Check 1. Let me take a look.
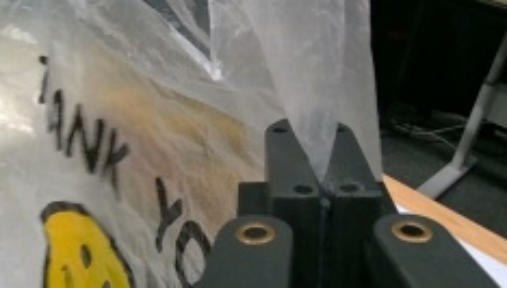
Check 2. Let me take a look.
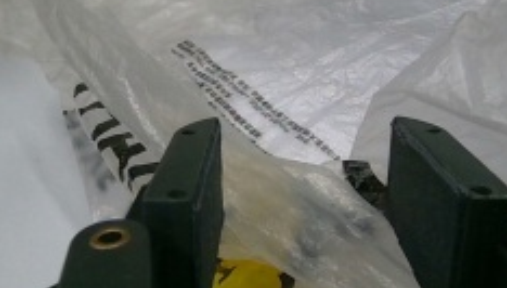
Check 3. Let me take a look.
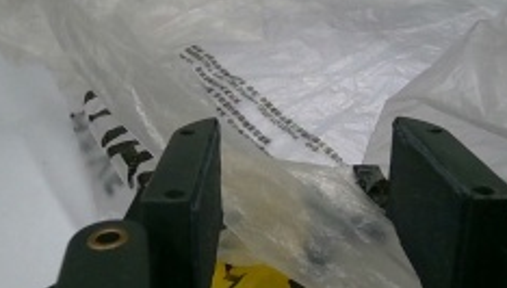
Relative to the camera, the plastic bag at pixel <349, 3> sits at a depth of 26 centimeters.
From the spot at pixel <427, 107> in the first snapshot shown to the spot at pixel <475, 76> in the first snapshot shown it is 24 centimeters.
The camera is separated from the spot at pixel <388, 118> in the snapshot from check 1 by 201 centimeters.
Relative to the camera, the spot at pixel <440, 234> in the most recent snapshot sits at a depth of 8 centimeters.
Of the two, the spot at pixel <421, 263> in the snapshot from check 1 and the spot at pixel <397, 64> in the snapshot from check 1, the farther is the spot at pixel <397, 64> in the snapshot from check 1.
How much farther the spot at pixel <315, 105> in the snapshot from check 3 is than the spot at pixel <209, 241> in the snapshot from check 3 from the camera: 14 centimeters.
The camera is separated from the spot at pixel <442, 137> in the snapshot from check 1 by 198 centimeters.
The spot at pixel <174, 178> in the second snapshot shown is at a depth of 8 centimeters.
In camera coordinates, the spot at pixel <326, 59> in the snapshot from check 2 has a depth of 24 centimeters.
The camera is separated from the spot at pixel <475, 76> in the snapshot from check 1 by 190 centimeters.
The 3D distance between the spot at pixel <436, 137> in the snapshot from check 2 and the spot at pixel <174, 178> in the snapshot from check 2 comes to 5 centimeters.
